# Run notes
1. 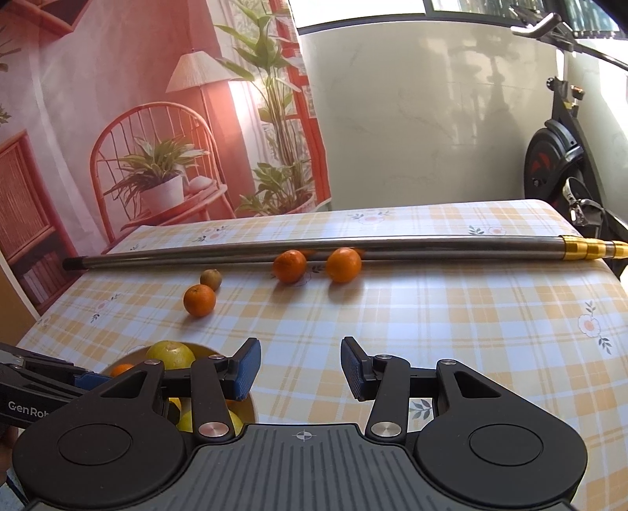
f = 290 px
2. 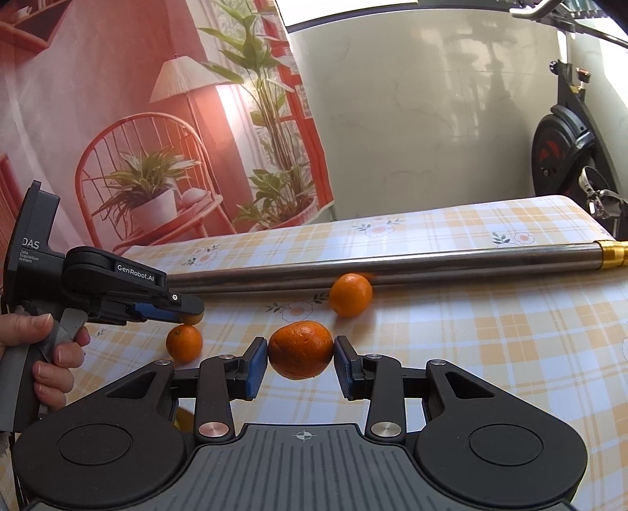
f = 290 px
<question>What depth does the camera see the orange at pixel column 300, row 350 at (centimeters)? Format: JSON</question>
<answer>{"estimate_cm": 13.3}</answer>
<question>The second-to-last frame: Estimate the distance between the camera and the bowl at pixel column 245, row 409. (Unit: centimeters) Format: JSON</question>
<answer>{"estimate_cm": 18.8}</answer>
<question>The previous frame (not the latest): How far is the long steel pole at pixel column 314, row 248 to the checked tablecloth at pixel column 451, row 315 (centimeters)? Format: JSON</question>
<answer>{"estimate_cm": 17.4}</answer>
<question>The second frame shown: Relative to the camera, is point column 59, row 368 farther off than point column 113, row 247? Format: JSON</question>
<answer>{"estimate": false}</answer>
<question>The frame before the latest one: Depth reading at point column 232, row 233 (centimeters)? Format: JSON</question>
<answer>{"estimate_cm": 49.3}</answer>
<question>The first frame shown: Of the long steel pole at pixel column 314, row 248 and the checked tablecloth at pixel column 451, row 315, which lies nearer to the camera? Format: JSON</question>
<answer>{"estimate": "checked tablecloth"}</answer>
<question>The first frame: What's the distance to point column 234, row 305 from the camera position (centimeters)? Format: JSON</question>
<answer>{"estimate_cm": 32.7}</answer>
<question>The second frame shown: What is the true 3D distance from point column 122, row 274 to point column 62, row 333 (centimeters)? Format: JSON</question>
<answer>{"estimate_cm": 8.0}</answer>
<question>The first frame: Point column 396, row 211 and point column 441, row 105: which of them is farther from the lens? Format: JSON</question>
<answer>{"estimate": "point column 441, row 105"}</answer>
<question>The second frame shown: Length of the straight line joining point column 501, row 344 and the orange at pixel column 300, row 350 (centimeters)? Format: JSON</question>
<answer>{"estimate_cm": 16.2}</answer>
